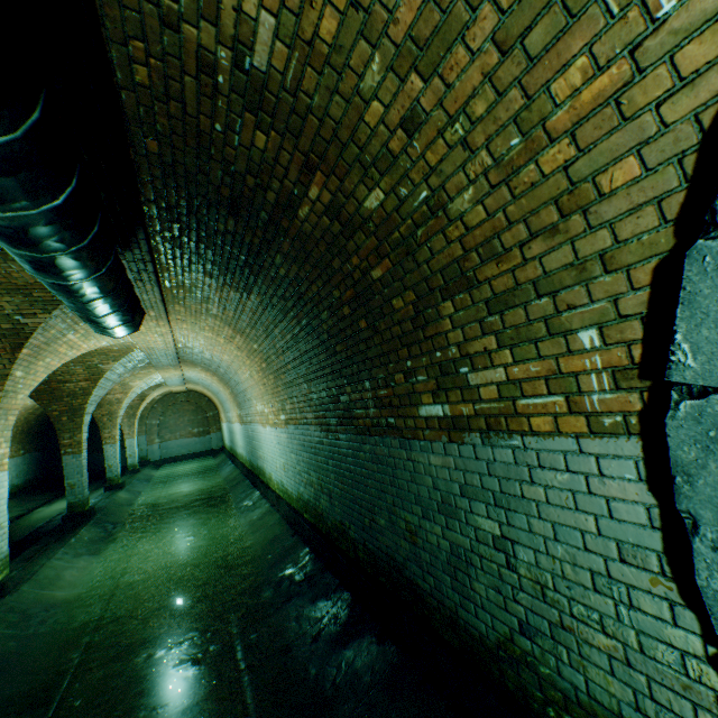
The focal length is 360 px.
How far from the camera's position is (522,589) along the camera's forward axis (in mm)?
2068

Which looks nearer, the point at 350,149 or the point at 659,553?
the point at 659,553

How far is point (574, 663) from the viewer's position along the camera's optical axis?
181 cm

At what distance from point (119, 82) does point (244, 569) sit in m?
6.45

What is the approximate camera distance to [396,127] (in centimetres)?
185

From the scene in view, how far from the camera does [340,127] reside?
2.06 meters

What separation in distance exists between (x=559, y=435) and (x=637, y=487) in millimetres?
358

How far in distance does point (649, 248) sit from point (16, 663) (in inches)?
281

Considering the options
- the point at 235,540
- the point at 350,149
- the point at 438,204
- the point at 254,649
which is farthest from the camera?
the point at 235,540

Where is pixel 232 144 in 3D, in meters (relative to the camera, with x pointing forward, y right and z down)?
(2.56, -0.90, -1.53)

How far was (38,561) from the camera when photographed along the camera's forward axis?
6980mm

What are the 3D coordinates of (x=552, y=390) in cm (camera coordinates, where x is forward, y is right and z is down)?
(173, 93, 15)

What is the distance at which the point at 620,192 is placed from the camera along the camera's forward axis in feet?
4.26

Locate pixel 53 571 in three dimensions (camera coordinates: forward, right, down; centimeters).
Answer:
(660, -562, 391)

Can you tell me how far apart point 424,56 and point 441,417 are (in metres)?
2.01

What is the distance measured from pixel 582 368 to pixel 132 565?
9.01 metres

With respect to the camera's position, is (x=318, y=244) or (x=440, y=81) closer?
(x=440, y=81)

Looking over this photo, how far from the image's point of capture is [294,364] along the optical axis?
18.0ft

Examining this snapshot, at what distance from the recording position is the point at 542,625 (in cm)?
197

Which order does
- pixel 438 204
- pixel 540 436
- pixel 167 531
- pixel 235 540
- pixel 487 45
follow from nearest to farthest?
1. pixel 487 45
2. pixel 540 436
3. pixel 438 204
4. pixel 235 540
5. pixel 167 531

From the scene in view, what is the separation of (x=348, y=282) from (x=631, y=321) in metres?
2.13

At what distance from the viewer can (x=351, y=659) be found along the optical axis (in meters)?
3.34

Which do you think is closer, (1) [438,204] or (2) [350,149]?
(1) [438,204]
